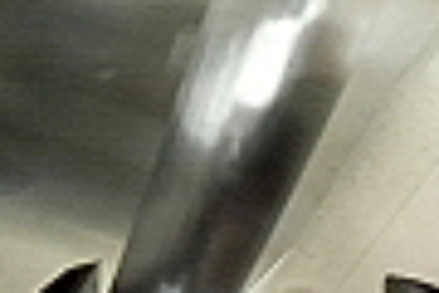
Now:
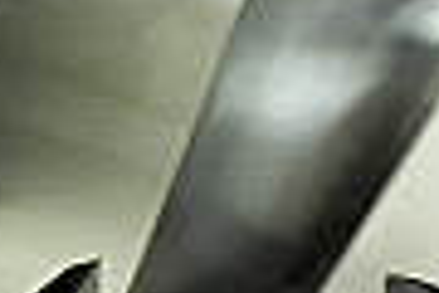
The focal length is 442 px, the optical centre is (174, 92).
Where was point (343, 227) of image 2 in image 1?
on the gripper
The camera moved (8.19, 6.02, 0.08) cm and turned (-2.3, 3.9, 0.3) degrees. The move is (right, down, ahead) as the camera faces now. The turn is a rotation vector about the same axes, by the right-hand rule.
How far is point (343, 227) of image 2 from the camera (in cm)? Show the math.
Same point in image 1: it moves with the camera, so can't triangulate
Depth by eye ~ 11.6 cm
